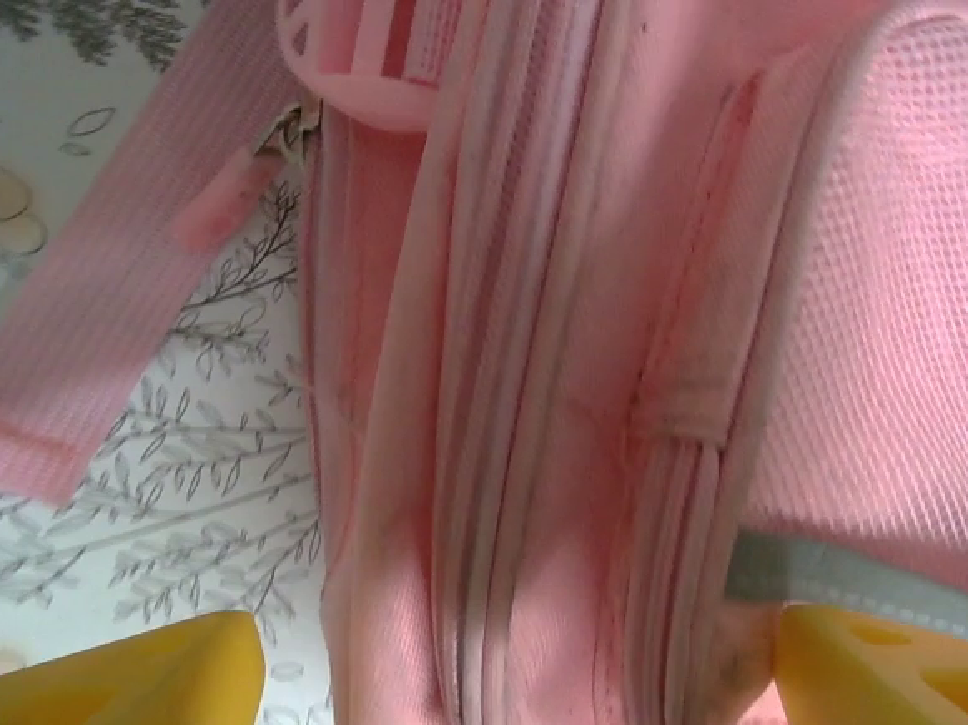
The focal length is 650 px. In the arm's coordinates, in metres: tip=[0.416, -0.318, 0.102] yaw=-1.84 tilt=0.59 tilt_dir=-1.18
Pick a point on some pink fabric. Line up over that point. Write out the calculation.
Pink fabric: at (77, 340)
Spot straight below the gripper: (518, 637)
Offset right in the image ≈ -0.059 m
Offset up in the image ≈ 0.044 m
Image right, in the arm's axes = (cos(yaw), sin(yaw)) = (cos(-1.84), sin(-1.84)) = (-0.266, -0.964)
Image up, in the arm's axes = (-sin(yaw), cos(yaw)) = (0.964, -0.266)
Move = offset right * image right + offset up * image up = -0.059 * (-0.266, -0.964) + 0.044 * (0.964, -0.266) = (0.058, 0.045) m
Goal = tip + move = (0.416, -0.318) + (0.058, 0.045) = (0.474, -0.273) m
Length of the move = sqrt(0.058^2 + 0.045^2) = 0.073 m
Lined up before the move (within 0.02 m)? 0.073 >= 0.02, so no
